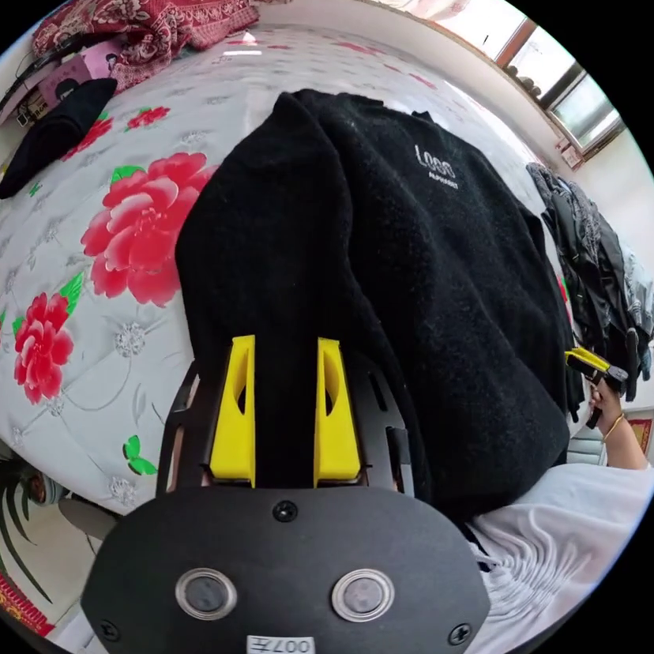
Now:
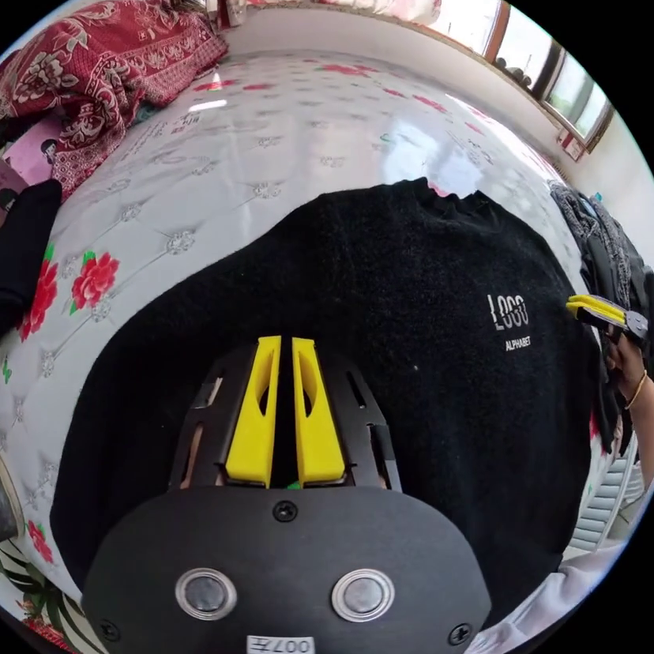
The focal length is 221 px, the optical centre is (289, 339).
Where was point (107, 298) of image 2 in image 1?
[158, 121]
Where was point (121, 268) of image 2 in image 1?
[171, 110]
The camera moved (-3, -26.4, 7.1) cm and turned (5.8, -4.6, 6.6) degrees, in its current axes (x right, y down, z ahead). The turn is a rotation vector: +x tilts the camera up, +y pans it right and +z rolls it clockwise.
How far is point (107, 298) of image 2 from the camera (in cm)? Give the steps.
In image 1: (158, 121)
Lens distortion: too large to triangulate
Estimated depth ≈ 19.9 cm
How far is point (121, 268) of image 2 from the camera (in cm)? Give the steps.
In image 1: (171, 110)
Lens distortion: too large to triangulate
Estimated depth ≈ 20.9 cm
